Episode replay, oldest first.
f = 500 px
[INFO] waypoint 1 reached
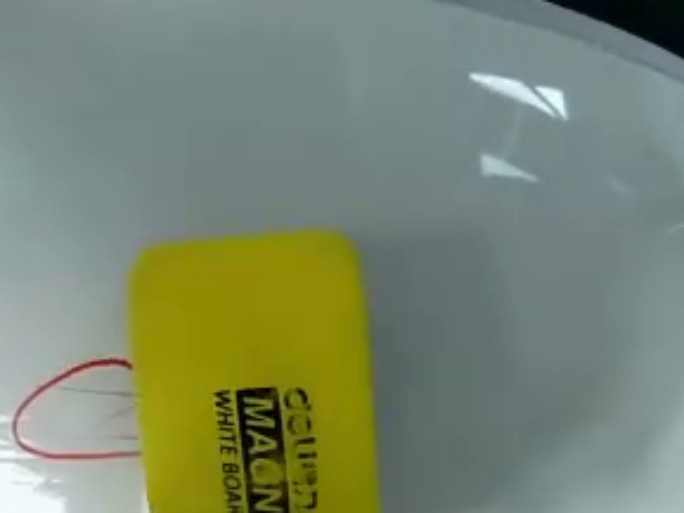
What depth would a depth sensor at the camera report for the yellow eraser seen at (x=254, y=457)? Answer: The yellow eraser seen at (x=254, y=457) sits about 4 inches away.
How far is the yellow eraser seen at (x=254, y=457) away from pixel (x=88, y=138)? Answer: That's roughly 4 inches.
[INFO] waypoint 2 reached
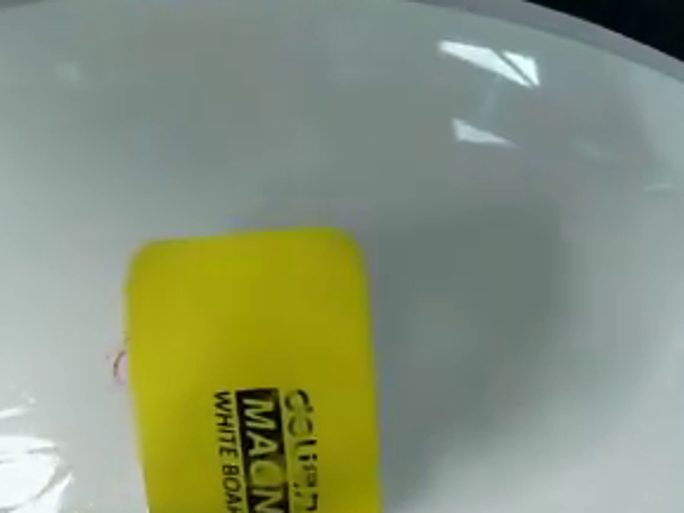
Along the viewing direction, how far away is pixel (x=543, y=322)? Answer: 7 inches.
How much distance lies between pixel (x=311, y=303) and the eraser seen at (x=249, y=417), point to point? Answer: I get 1 inch.
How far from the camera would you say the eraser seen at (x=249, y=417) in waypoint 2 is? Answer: It's about 4 inches away.
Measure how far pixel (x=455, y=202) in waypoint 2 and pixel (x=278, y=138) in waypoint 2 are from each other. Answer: They're about 3 inches apart.
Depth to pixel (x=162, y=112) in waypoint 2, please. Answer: It's roughly 6 inches from the lens.
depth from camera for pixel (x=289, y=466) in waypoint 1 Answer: It's 4 inches away.
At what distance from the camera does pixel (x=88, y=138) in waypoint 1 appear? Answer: Estimated at 5 inches.
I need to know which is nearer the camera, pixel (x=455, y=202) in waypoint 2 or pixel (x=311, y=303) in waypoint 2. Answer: Pretty sure it's pixel (x=311, y=303) in waypoint 2.
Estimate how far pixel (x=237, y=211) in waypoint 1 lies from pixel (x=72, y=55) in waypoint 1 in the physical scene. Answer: Around 3 inches, point to point.
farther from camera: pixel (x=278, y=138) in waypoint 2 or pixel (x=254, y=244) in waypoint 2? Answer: pixel (x=278, y=138) in waypoint 2
